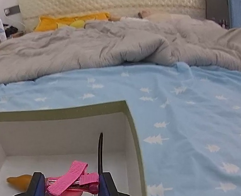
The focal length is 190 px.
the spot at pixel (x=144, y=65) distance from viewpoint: 65.2 cm.
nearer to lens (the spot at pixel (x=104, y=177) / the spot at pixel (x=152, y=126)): The spot at pixel (x=104, y=177).
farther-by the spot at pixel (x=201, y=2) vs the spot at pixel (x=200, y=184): 131.4 cm.
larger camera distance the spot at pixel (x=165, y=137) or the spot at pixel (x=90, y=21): The spot at pixel (x=90, y=21).
